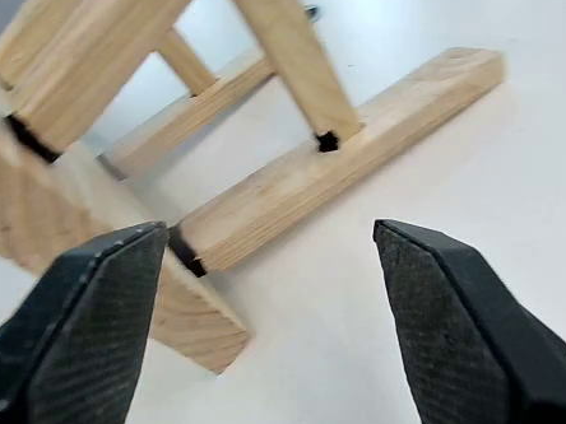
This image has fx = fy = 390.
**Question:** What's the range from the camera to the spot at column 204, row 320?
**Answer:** From the viewpoint of this photo, the spot at column 204, row 320 is 0.164 meters away.

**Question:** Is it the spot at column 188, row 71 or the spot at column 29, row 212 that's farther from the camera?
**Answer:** Of the spot at column 188, row 71 and the spot at column 29, row 212, the one farther from the camera is the spot at column 188, row 71.

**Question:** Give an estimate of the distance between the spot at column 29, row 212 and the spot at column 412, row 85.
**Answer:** The Euclidean distance from the spot at column 29, row 212 to the spot at column 412, row 85 measures 0.210 meters.

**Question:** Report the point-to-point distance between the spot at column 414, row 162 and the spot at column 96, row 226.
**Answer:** From the spot at column 414, row 162 to the spot at column 96, row 226 it is 0.171 meters.

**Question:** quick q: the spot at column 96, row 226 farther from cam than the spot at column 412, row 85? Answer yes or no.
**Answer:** no

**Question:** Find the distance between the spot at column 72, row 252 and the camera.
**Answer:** The spot at column 72, row 252 has a depth from the camera of 0.072 meters.

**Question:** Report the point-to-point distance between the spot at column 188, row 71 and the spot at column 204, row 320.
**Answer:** Going straight from the spot at column 188, row 71 to the spot at column 204, row 320 covers 0.247 meters.

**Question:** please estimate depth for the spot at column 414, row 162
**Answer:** The camera is separated from the spot at column 414, row 162 by 0.224 meters.

